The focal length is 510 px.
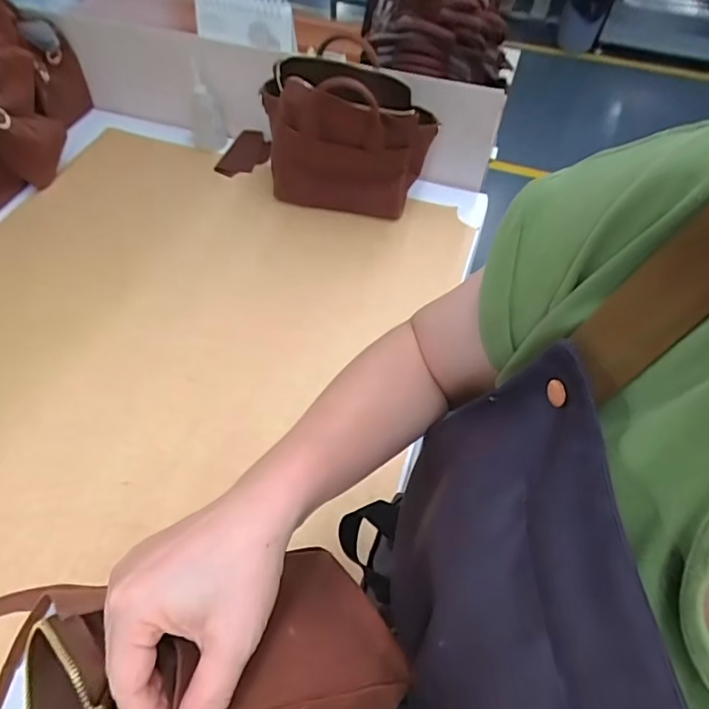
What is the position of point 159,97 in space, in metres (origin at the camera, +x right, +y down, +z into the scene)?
(-0.402, -0.528, 1.055)

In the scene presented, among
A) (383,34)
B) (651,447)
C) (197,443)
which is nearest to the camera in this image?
(651,447)

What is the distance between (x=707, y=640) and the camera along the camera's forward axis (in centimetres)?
15.4

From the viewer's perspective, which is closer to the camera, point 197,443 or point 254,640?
point 254,640

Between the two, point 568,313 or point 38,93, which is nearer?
point 568,313

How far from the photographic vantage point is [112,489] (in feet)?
2.008

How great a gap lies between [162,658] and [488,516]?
0.179 metres

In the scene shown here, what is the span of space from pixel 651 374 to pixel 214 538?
0.205m

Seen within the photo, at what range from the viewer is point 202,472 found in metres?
0.632

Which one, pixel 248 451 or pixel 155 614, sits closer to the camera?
pixel 155 614

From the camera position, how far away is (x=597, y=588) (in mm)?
182

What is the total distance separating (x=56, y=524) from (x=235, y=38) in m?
0.846

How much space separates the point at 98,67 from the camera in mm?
1041

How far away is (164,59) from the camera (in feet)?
3.026

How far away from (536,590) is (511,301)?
0.138 metres

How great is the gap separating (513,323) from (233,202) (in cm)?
75.7

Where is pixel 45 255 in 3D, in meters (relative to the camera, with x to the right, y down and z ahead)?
(-0.508, -0.162, 0.845)

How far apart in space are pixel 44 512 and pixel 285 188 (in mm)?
588

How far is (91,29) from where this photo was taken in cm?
93.1

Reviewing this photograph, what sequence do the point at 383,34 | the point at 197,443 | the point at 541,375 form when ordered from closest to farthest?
the point at 541,375 → the point at 197,443 → the point at 383,34

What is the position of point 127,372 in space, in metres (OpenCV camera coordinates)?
(-0.307, 0.024, 0.693)

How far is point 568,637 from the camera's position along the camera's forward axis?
18.9cm

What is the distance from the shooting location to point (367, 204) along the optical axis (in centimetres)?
87.5
